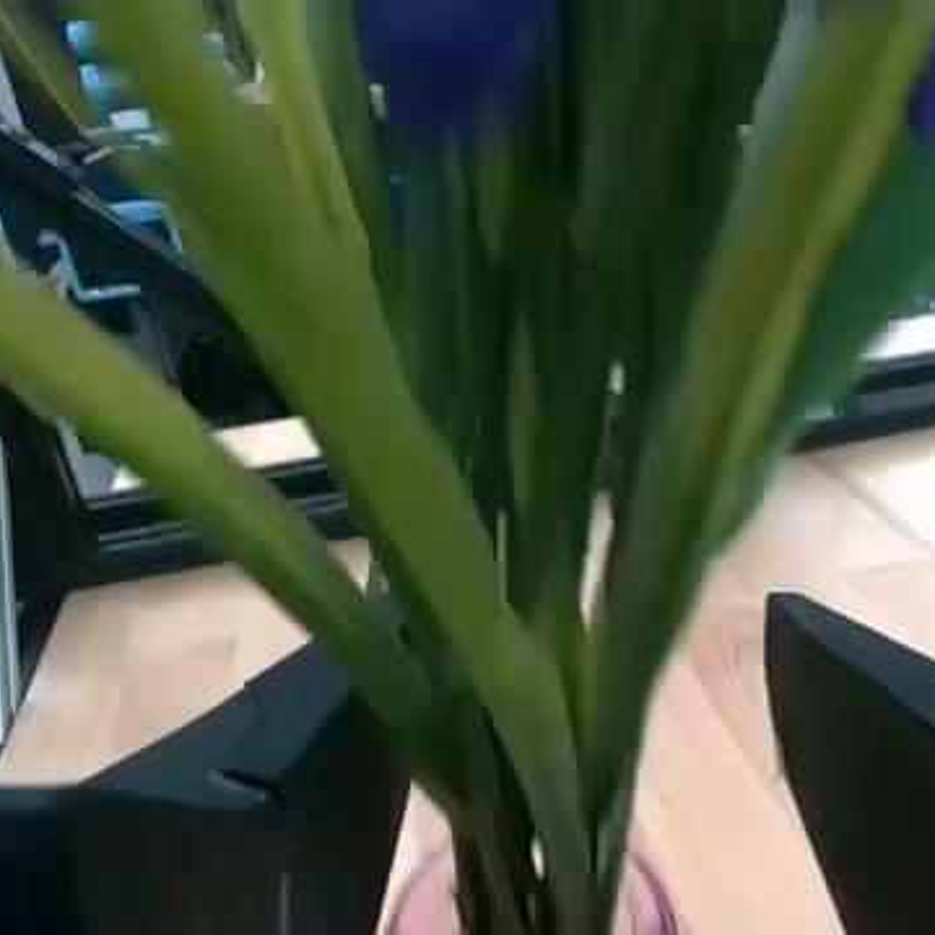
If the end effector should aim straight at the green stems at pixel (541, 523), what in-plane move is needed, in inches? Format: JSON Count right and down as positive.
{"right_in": -0.3, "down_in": -1.1}
